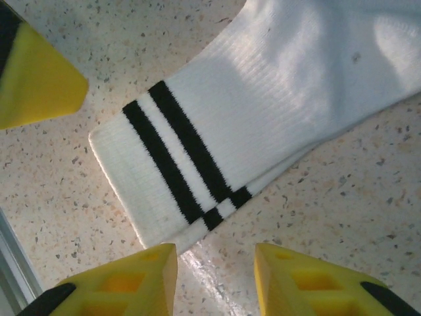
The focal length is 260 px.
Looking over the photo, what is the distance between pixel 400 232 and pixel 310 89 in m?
0.074

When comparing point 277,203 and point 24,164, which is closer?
point 277,203

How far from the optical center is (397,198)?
0.366ft

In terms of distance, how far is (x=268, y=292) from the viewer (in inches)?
3.05

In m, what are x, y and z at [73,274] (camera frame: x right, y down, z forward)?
(-0.085, 0.070, 0.156)

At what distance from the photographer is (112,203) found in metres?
0.152

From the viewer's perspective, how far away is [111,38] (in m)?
0.159

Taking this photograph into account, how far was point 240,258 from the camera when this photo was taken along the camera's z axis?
0.422 ft

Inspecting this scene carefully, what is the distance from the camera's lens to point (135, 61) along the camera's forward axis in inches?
6.03

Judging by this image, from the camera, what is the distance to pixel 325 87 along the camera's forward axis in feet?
0.395

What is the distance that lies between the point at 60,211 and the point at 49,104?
91 mm

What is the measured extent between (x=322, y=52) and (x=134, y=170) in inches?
4.43

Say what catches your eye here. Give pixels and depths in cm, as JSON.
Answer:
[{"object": "white ribbed fabric sock", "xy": [263, 98], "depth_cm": 12.6}]

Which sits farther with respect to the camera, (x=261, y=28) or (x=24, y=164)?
(x=24, y=164)

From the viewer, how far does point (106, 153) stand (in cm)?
15.1

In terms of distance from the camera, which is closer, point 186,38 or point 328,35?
point 328,35

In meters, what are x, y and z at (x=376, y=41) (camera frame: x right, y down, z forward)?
(0.075, -0.054, 0.116)

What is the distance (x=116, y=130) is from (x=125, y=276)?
99 mm
